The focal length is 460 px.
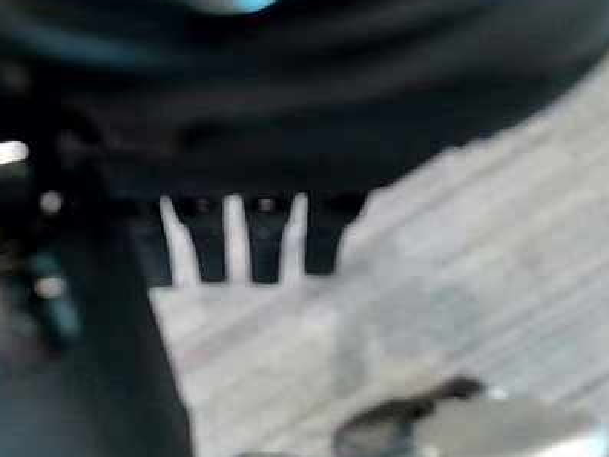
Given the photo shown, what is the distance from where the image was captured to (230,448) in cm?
55.5

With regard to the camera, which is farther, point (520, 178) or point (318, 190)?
point (520, 178)

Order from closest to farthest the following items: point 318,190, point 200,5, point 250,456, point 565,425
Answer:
point 200,5, point 318,190, point 565,425, point 250,456

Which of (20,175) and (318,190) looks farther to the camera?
(318,190)

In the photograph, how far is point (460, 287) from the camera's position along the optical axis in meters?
0.592

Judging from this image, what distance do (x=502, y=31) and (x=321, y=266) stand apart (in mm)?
112

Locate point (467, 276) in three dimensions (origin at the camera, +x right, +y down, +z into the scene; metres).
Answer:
(0.200, 0.062, 0.594)

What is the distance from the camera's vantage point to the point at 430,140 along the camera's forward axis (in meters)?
0.069

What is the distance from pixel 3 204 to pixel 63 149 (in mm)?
11

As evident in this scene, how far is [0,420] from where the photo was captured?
0.055 metres

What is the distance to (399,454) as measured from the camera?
22.05 inches

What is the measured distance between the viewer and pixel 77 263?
0.202ft

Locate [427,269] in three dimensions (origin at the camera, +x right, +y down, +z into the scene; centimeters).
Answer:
(15.2, 5.3, 59.5)

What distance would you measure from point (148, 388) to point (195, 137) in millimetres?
41

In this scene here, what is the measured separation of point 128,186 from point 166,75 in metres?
0.030

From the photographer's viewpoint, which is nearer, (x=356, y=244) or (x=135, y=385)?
(x=135, y=385)

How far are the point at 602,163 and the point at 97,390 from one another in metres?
0.683

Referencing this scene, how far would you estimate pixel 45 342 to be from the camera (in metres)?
0.056

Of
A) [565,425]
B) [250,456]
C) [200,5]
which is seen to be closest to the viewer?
[200,5]

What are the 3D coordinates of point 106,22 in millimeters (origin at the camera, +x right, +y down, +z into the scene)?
(-20, -21, 48)

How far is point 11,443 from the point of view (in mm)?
56

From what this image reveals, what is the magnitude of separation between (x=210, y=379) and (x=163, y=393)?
52.5cm

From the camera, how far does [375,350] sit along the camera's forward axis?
1.908ft
